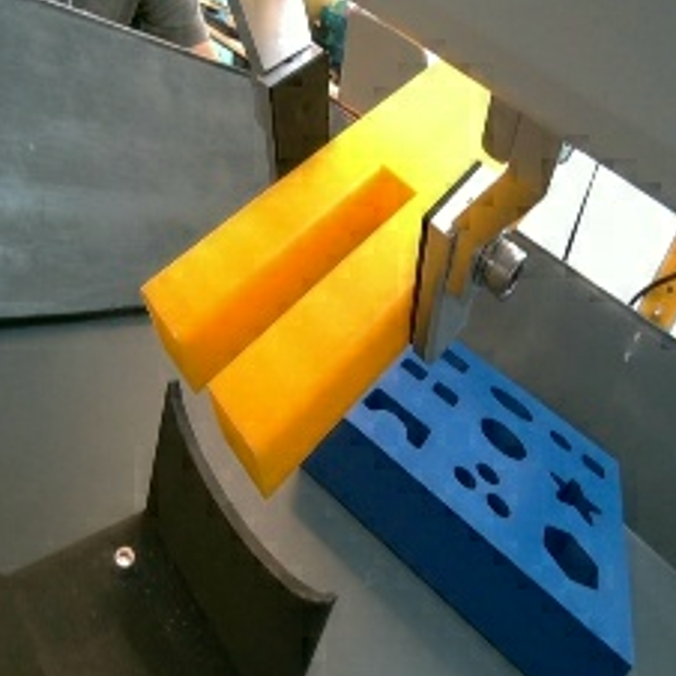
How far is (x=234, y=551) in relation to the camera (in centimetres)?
21.8

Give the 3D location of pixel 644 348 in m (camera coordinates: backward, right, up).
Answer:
(-0.490, 0.327, -0.009)

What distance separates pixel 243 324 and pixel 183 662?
15.9 cm

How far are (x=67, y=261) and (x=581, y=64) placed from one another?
1.297 ft

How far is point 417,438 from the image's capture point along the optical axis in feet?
1.213

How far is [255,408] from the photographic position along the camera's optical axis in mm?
100

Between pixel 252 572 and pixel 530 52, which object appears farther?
pixel 252 572

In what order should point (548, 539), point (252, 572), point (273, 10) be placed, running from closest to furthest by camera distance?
point (273, 10) → point (252, 572) → point (548, 539)

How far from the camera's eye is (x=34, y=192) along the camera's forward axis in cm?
36.2

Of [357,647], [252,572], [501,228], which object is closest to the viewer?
[501,228]

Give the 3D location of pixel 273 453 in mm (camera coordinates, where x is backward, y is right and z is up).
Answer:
(-99, -14, -18)

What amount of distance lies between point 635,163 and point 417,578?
0.983ft

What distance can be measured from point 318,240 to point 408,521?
0.755 ft

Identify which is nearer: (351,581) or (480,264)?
(480,264)

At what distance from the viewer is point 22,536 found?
23.8 cm

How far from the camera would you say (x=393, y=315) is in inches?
4.44

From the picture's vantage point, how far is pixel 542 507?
0.347m

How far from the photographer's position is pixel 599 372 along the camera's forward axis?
509mm

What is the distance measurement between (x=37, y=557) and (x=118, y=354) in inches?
6.03

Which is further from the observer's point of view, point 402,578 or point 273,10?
point 402,578

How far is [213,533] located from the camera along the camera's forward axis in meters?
0.227

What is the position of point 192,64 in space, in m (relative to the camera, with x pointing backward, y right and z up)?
(-0.506, -0.156, 0.221)

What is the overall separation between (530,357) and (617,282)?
1.167 m
